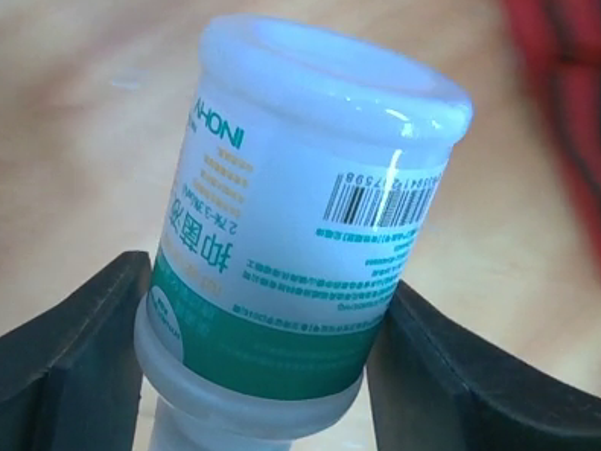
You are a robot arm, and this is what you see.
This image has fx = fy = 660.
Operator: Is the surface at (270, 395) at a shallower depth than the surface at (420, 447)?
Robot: No
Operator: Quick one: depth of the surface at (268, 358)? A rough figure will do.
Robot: 106 mm
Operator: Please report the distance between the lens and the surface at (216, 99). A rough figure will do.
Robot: 98 mm
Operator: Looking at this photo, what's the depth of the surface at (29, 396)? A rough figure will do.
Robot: 71 mm
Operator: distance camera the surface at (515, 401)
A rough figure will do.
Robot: 73 mm
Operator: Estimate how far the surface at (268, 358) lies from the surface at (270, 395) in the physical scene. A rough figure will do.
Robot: 7 mm
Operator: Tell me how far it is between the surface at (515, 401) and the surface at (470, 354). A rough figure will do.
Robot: 19 mm
